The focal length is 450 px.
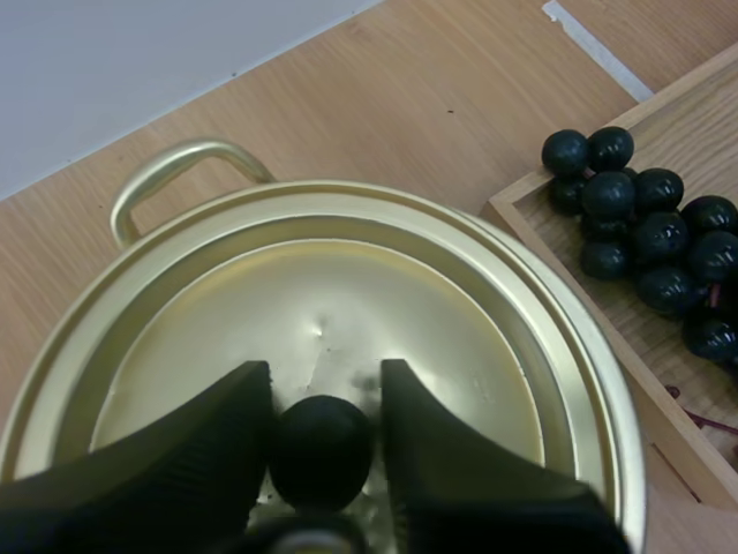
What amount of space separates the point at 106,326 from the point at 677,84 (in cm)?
27.8

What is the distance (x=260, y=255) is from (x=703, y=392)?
0.651ft

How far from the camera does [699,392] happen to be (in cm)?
19.6

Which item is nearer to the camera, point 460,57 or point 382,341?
point 382,341

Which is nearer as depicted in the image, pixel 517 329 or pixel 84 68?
pixel 517 329

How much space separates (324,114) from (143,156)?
0.098 metres

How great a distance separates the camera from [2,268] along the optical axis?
0.704ft

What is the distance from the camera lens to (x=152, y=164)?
0.133m

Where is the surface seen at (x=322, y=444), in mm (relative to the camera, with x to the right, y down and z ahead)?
(-14, 43, 113)

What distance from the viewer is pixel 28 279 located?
213mm

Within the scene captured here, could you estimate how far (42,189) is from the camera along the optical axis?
0.227 metres

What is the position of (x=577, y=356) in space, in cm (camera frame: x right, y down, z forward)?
(6.1, 2.5, 13.7)

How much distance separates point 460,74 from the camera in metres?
0.255

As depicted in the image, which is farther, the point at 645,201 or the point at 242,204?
the point at 645,201

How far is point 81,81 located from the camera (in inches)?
9.59

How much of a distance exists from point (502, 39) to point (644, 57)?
0.279 ft

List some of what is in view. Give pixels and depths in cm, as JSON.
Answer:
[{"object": "knob", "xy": [321, 456], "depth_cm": 11.2}, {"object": "gold lid", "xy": [347, 290], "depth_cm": 14.0}]

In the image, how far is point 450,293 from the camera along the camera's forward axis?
143mm
